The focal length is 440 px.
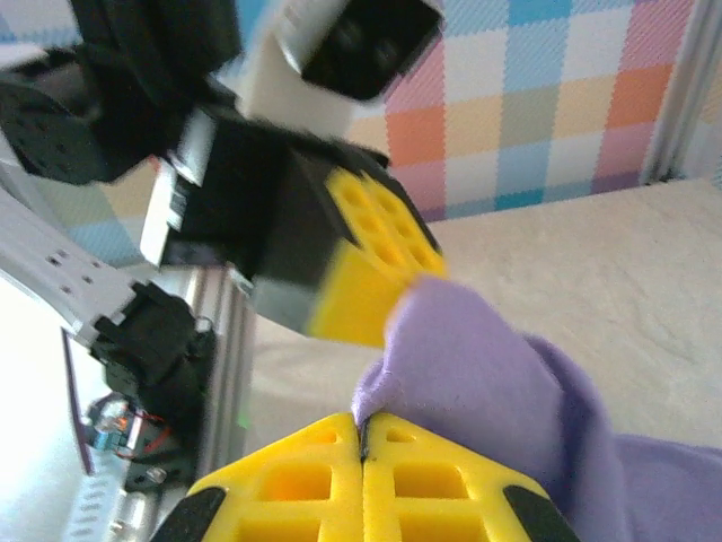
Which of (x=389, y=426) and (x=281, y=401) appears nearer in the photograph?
(x=389, y=426)

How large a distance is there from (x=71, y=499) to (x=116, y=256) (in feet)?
1.326

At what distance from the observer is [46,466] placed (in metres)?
0.455

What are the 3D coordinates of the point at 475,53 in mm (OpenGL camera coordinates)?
(163, 298, -600)

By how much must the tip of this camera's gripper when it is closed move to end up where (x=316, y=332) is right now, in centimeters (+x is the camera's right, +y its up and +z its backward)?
(-1.4, 1.6, -4.7)

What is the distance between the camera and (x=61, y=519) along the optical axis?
1.343ft

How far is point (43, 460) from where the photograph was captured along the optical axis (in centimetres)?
46.1

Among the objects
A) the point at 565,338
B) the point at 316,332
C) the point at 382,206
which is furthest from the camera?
the point at 565,338

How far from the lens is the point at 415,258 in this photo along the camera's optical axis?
0.522 ft

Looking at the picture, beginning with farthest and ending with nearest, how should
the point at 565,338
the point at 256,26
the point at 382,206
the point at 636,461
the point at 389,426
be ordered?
the point at 256,26, the point at 565,338, the point at 636,461, the point at 382,206, the point at 389,426

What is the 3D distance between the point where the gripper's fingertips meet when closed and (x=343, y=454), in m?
0.021

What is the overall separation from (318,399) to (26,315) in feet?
1.613

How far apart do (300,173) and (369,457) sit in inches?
3.89

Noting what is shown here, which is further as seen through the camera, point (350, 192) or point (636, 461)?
point (636, 461)

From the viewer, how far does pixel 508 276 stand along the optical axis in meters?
0.579

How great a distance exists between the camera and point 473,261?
0.610 meters

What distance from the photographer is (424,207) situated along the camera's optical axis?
0.746 metres

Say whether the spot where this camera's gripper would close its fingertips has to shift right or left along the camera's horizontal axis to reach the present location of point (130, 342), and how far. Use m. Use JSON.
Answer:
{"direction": "left", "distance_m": 0.199}

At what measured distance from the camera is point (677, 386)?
42.7 cm

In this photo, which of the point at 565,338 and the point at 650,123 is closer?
the point at 565,338

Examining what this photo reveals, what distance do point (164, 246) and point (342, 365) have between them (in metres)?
0.365

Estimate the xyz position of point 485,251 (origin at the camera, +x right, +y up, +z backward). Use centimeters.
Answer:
(18.3, 3.0, -62.4)

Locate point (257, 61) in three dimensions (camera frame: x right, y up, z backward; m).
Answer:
(-0.034, 0.074, -0.155)

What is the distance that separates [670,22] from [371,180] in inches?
27.28

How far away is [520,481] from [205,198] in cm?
12.7

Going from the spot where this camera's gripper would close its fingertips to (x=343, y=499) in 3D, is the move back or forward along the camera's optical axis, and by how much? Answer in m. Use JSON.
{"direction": "back", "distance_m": 0.031}

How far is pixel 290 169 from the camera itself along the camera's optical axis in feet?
0.497
